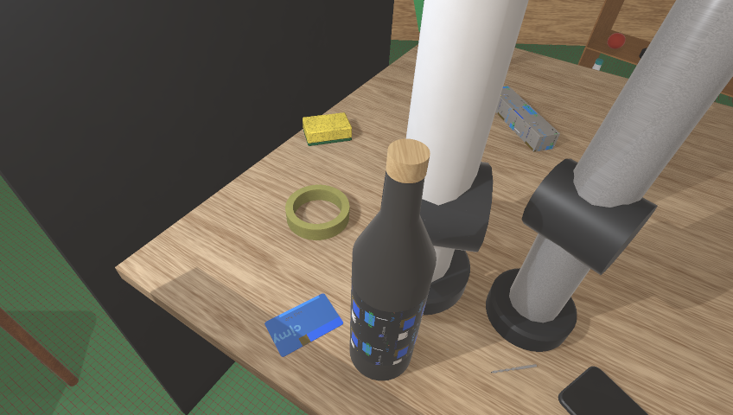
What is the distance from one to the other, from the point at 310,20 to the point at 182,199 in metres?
0.508

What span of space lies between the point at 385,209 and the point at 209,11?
61.6cm

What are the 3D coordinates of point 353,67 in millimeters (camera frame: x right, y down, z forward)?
(-40, -418, 1223)

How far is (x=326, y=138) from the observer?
2.573ft

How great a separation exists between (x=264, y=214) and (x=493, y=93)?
41.9cm

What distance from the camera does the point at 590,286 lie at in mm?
582

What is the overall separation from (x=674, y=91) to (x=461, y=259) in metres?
0.314

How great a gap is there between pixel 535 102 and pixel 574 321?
59.3 cm

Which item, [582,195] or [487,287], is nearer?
[582,195]

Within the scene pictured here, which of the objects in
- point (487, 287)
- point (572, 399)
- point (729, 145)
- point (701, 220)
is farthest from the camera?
point (729, 145)

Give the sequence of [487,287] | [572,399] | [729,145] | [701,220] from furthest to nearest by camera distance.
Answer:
[729,145] → [701,220] → [487,287] → [572,399]

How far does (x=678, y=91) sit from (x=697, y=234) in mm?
479

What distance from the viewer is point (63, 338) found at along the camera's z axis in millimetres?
1375

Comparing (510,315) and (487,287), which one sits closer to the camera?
(510,315)

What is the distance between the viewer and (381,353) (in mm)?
426

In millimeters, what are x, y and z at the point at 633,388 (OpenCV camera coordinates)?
(312, 212, 481)

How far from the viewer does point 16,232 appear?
168.8 cm

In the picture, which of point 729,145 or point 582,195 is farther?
point 729,145

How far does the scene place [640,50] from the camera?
5.740ft

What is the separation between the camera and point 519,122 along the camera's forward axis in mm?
829

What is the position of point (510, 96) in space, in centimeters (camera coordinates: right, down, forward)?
(30.8, -23.7, 87.9)

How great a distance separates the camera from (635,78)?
0.334 meters

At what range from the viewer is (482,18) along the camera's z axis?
30.3cm
